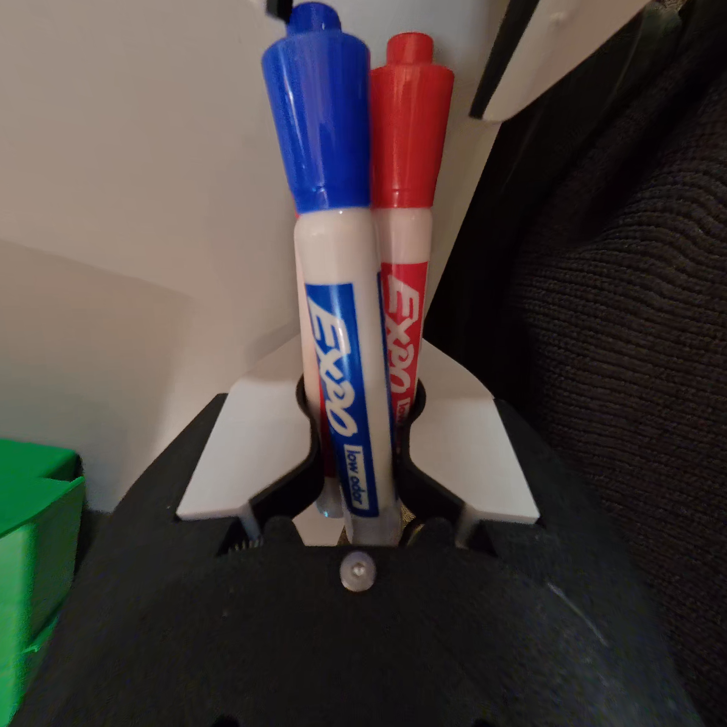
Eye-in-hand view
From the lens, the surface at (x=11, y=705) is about 119 mm away.
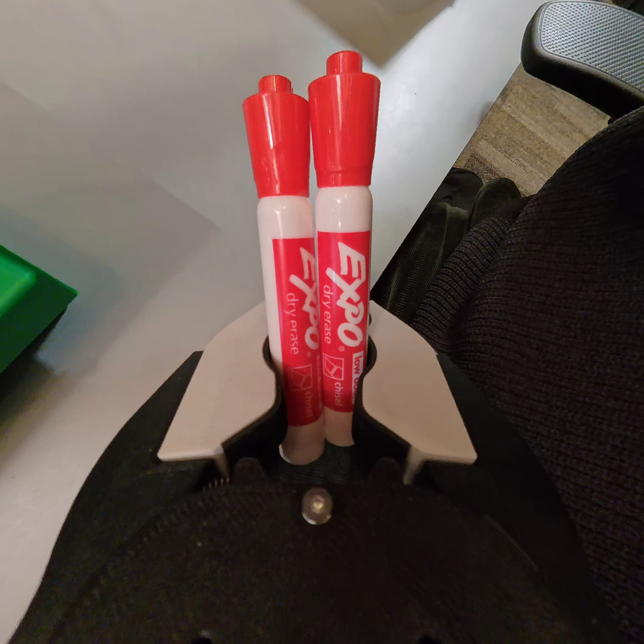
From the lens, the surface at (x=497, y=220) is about 224 mm away.
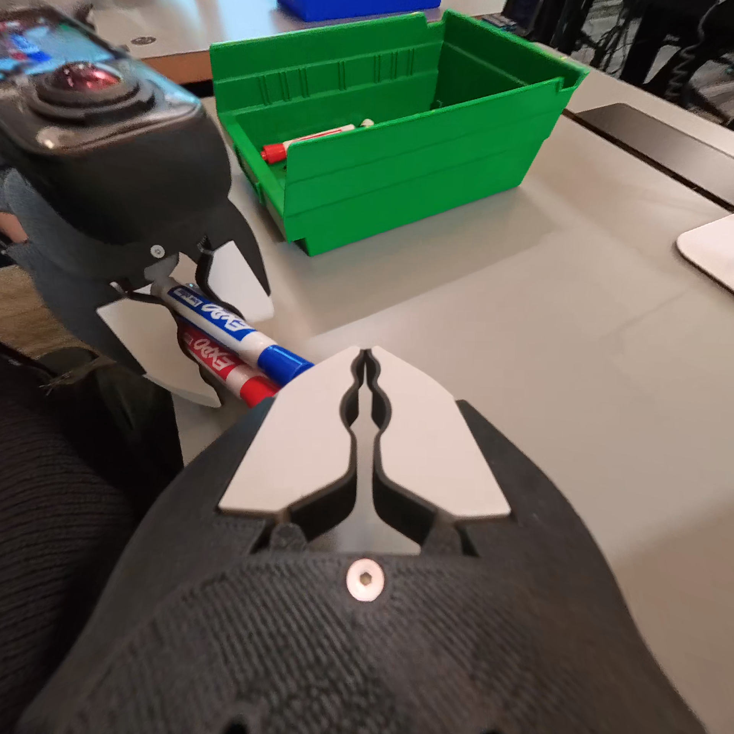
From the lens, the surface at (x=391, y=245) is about 306 mm away.
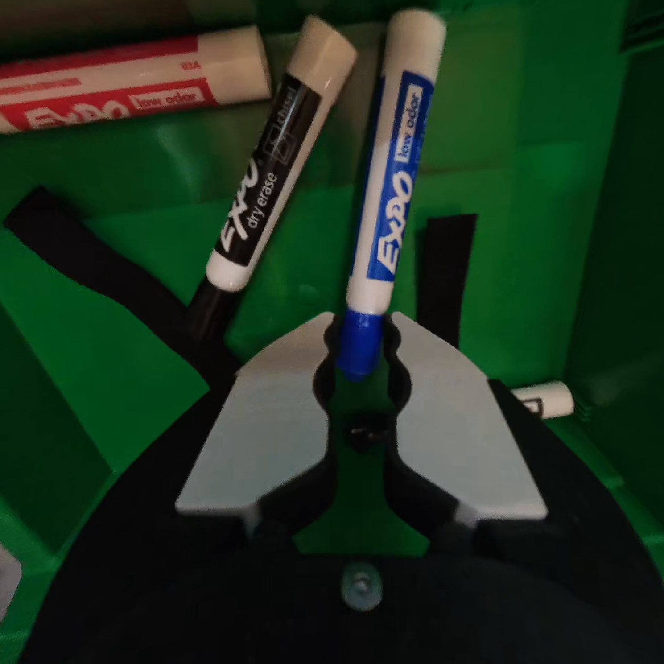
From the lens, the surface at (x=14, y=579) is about 268 mm away.
